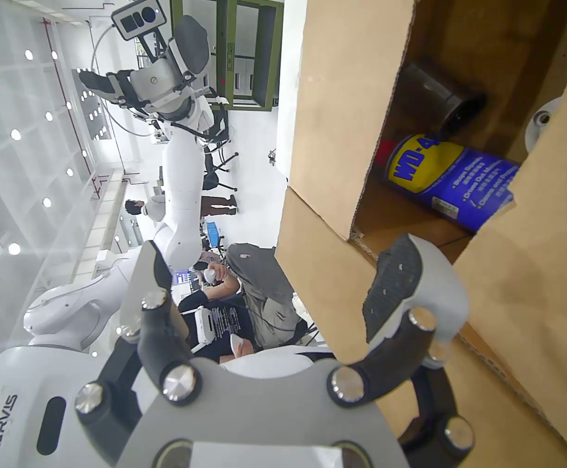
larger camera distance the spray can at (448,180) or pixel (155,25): pixel (155,25)
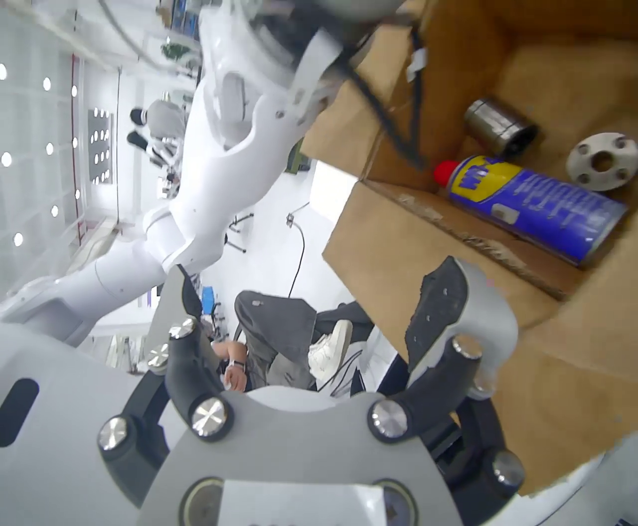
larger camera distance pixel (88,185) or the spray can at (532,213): pixel (88,185)
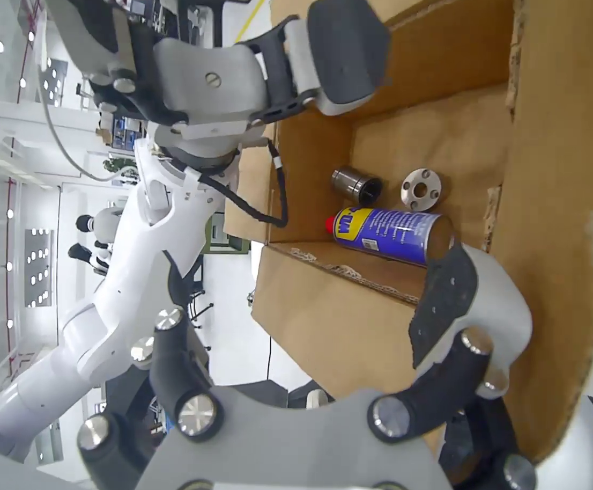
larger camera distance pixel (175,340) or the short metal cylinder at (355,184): short metal cylinder at (355,184)
